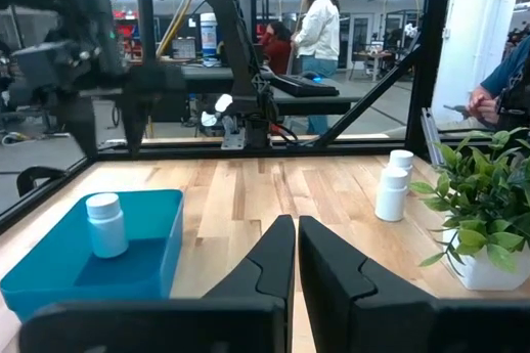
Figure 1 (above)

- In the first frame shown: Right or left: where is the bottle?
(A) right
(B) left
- B
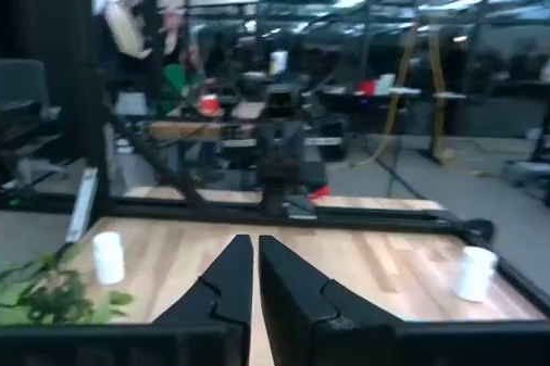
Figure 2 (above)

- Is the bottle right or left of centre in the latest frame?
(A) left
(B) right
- A
